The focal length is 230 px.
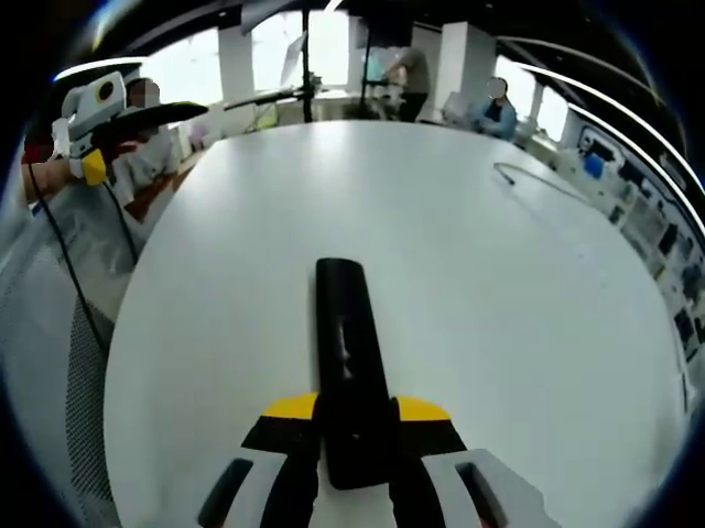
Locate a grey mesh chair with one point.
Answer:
(50, 363)

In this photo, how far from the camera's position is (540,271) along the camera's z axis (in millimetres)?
197

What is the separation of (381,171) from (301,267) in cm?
22.1

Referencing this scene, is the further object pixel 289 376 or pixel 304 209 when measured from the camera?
pixel 304 209

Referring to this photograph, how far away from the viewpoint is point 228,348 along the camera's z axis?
136 millimetres

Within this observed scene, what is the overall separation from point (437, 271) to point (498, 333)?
2.86 inches

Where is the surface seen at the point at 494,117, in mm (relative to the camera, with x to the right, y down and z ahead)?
(1318, -1568, 1473)

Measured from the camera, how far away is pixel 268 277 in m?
0.176

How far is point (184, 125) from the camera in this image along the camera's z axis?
7.836ft

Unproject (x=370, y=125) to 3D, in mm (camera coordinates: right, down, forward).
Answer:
(47, -445, 548)

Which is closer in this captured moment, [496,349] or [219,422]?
[219,422]

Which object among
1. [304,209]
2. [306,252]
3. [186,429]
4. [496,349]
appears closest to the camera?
[186,429]

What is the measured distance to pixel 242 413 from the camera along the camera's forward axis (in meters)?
0.110

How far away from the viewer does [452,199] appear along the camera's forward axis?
0.273 m

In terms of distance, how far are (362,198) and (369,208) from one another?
0.023 metres

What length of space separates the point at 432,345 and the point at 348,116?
8.089 feet

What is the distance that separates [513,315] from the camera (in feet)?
0.525

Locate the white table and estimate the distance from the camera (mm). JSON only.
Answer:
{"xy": [474, 286], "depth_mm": 178}

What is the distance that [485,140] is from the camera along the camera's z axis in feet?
2.085

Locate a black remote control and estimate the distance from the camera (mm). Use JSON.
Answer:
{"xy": [347, 352], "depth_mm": 115}
